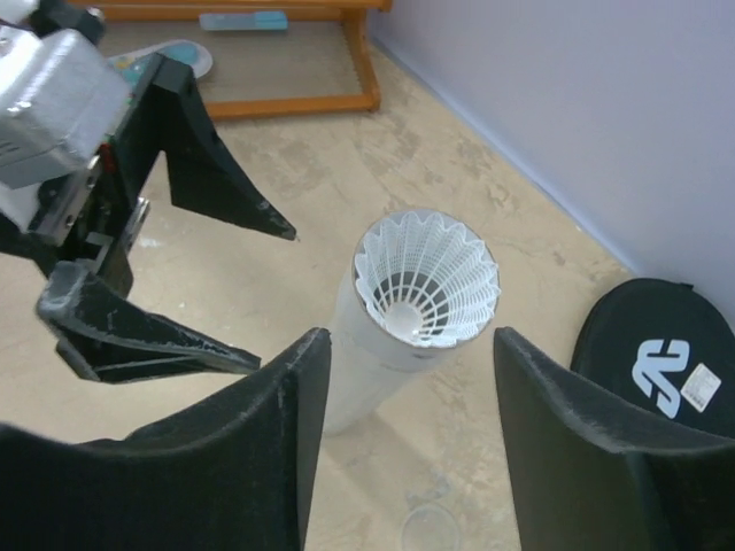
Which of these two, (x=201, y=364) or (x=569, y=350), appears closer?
(x=201, y=364)

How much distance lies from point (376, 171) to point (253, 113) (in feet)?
0.578

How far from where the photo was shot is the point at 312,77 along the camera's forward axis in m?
0.730

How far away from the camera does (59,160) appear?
0.167 metres

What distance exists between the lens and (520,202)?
71.8 centimetres

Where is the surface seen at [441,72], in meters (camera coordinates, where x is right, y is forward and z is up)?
(0.112, 0.744, 0.304)

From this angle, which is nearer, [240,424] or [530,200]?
[240,424]

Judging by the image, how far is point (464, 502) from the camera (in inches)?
21.46

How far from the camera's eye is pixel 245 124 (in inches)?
27.03

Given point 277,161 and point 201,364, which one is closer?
point 201,364

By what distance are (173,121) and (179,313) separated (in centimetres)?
36.0

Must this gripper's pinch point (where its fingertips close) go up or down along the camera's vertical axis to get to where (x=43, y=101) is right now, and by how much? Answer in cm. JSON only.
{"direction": "up", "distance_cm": 6.8}

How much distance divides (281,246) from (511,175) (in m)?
0.357

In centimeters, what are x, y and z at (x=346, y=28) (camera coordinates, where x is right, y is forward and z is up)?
(-3.0, 75.7, 37.1)

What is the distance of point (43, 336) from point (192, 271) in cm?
15.8

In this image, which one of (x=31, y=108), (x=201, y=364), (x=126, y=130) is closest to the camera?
(x=31, y=108)

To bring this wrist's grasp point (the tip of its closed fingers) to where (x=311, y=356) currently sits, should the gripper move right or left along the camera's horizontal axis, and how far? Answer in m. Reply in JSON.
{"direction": "left", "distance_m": 0.027}

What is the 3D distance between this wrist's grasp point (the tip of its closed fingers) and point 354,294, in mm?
67

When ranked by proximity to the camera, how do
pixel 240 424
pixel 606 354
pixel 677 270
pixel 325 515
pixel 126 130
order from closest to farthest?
1. pixel 240 424
2. pixel 126 130
3. pixel 325 515
4. pixel 606 354
5. pixel 677 270

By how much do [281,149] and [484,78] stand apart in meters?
0.299

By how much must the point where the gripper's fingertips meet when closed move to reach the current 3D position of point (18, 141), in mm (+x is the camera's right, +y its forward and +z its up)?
(-118, 12, 58)

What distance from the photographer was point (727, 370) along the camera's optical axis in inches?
23.98

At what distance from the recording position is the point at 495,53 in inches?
25.73

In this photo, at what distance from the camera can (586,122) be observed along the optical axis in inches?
24.42

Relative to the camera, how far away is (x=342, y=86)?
734 mm

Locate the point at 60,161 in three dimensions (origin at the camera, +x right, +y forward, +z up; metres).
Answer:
(-0.096, 0.167, 0.036)

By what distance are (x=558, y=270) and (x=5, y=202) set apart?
0.634m
